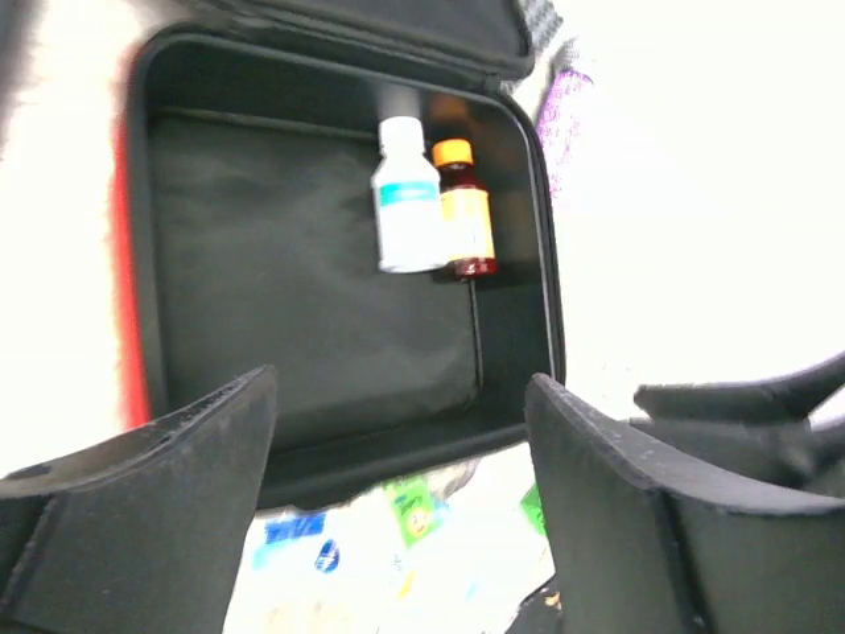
Query: How far is the white bottle from the end effector fingertips in m?
Result: 0.22 m.
